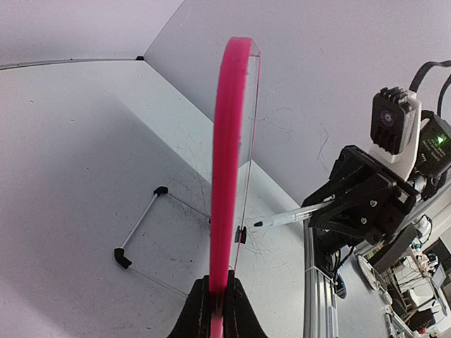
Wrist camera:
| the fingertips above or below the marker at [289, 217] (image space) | below |
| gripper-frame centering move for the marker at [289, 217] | 2.1 inches to the right, 0.9 inches down |
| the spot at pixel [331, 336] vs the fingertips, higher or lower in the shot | lower |
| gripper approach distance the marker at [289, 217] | 3.1 inches |
